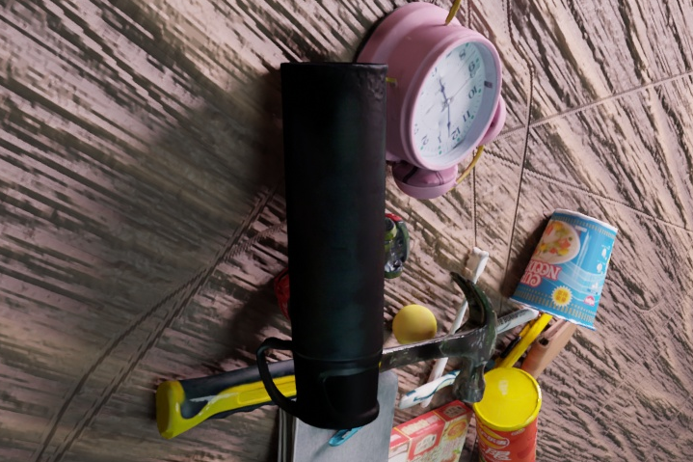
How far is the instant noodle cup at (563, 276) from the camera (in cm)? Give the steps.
Edge pixels: (587, 215), (551, 315)
Actual size across the line of sight ≈ 11.2 cm
Size in pixels = sqrt((587 - 551)^2 + (315 - 215)^2) = 106 px
Focal length ≈ 880 px
Distance = focal length * actual size / size in pixels = 880 * 11.2 / 106 = 93.0 cm
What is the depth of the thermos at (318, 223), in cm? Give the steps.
Edge pixels: (341, 63), (315, 427)
Actual size across the line of sight ≈ 24.6 cm
Size in pixels = sqrt((341 - 315)^2 + (427 - 63)^2) = 365 px
Distance = focal length * actual size / size in pixels = 880 * 24.6 / 365 = 59.3 cm
